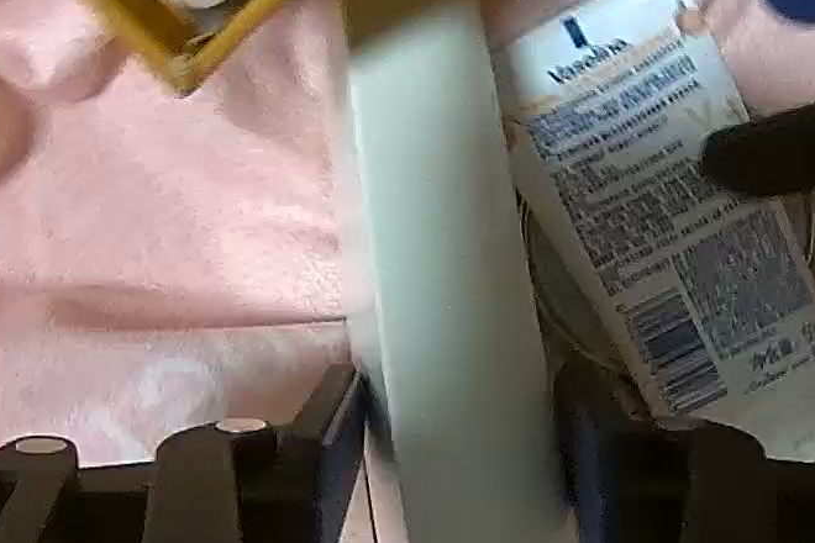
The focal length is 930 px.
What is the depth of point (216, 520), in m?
0.081
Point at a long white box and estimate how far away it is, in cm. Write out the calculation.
Location: (447, 235)
Edges: (373, 306), (529, 278)
Apparent size = √((529 - 373)² + (306 - 278)²) = 158 px
Physical size ≈ 2.4 cm
Distance = focal length · physical size / apparent size = 930 · 2.4 / 158 = 14.1 cm
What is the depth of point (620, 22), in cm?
16.9
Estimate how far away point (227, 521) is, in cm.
8.1
